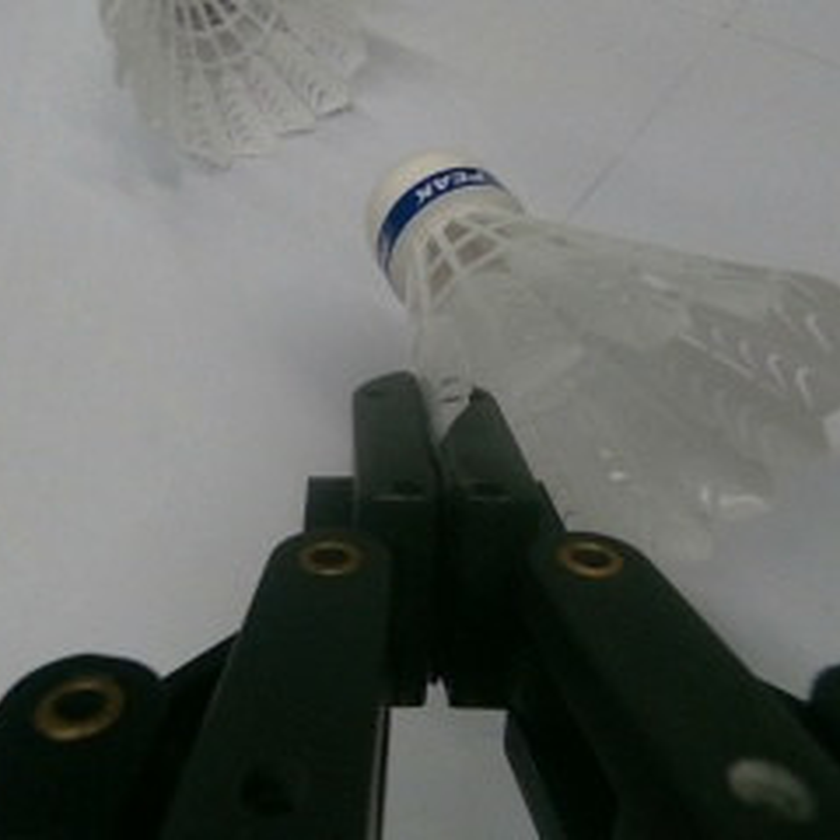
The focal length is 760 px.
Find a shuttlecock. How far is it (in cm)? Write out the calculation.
Pixel: (236, 68)
Edges: (124, 84), (344, 84)
Size in the image = 344 - 124 = 220 px
Physical size: about 6.5 cm
Distance = focal length * physical size / size in the image = 760 * 6.5 / 220 = 22.5 cm
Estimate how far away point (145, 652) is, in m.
0.15
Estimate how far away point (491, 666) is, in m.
0.08
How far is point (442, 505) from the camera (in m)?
0.08
